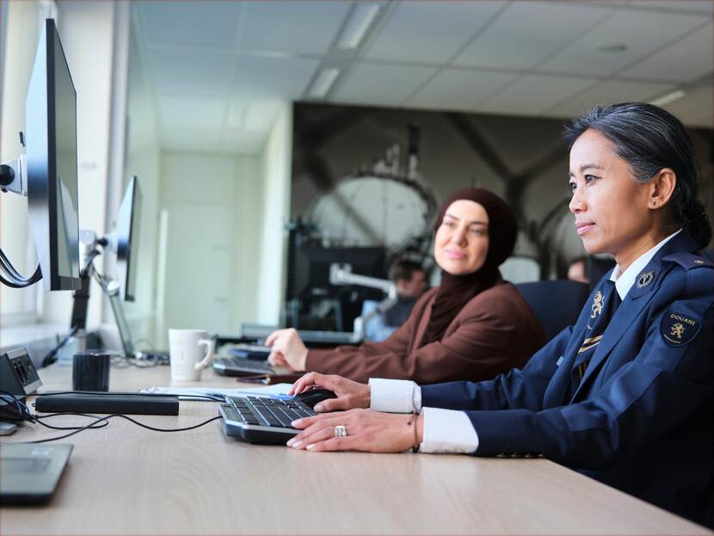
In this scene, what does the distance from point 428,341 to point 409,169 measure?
4703mm

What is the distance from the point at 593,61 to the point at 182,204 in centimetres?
581

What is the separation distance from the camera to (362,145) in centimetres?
682

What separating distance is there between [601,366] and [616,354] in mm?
42

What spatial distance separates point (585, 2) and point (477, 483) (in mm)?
4024

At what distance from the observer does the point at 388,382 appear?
4.53 ft

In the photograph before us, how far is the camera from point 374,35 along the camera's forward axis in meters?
4.96

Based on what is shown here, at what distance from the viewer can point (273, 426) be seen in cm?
103

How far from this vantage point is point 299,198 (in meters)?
6.73

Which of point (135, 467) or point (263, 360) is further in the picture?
point (263, 360)

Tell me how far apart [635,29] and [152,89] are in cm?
379

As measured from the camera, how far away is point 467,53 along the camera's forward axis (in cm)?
525

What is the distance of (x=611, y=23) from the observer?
464 centimetres

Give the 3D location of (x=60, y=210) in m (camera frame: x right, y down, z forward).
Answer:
(-0.38, -0.07, 1.01)

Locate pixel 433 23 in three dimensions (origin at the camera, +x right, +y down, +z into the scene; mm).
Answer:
(453, -1452, 4695)

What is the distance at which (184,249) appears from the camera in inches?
389

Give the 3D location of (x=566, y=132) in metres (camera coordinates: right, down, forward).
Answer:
(0.39, -0.26, 1.49)

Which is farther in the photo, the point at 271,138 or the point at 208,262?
the point at 208,262

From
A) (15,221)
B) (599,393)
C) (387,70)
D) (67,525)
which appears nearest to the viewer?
(67,525)

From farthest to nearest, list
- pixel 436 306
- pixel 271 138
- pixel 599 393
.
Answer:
pixel 271 138 → pixel 436 306 → pixel 599 393

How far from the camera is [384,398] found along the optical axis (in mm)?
1356

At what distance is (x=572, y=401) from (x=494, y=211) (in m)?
1.08

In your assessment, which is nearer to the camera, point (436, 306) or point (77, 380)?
point (77, 380)
